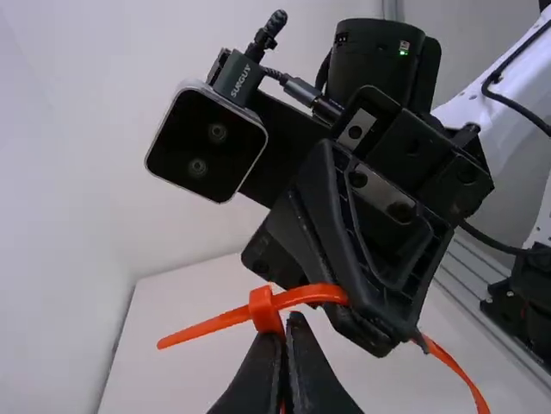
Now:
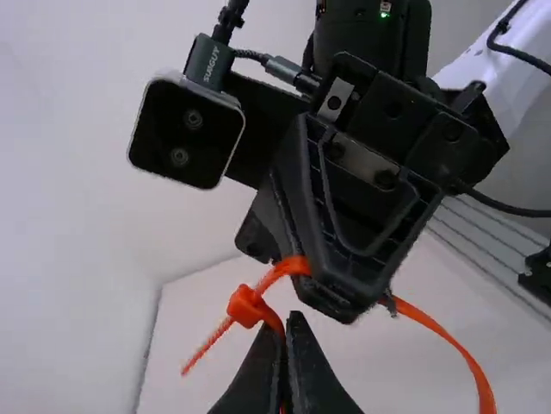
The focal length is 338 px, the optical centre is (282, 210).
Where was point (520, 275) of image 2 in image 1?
[482, 301]
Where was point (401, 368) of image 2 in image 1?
[366, 380]
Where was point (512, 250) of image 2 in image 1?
[479, 278]
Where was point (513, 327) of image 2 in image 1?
[472, 350]
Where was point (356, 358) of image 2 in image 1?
hidden
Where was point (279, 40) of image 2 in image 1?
[281, 52]
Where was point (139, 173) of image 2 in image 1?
[128, 165]
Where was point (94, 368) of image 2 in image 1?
[62, 357]
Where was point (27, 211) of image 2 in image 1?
[11, 192]
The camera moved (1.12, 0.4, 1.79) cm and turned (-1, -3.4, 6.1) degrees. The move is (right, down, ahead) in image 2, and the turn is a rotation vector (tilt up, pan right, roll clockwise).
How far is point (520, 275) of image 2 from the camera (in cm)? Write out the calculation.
Match in image 1: (482, 301)
Lens distortion: small
With the camera's turn undone = (482, 301) rotated by (1, 3.4, -6.1) degrees = (518, 275)
Shift in x = 518 - 520 = -2 px, too small to triangulate
Estimated depth ≈ 53.1 cm
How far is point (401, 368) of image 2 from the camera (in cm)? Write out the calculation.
Match in image 1: (366, 380)
Lens distortion: small
With the camera's turn undone = (366, 380) rotated by (1, 3.4, -6.1) degrees = (404, 365)
Shift in x = 404 - 401 = 3 px, too small to triangulate
Estimated depth ≈ 50.5 cm
